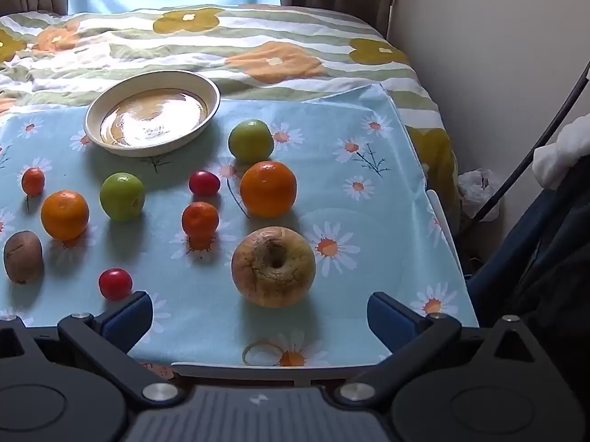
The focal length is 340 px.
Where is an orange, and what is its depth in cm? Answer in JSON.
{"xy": [267, 187], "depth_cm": 34.2}
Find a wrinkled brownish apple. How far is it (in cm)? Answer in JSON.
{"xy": [274, 262], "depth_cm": 27.8}
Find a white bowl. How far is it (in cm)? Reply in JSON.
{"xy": [185, 82], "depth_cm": 50.3}
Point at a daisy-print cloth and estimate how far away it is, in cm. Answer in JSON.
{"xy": [364, 216], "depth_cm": 37.8}
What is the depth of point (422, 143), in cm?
70.3
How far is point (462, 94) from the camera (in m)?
0.899
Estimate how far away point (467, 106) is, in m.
0.877
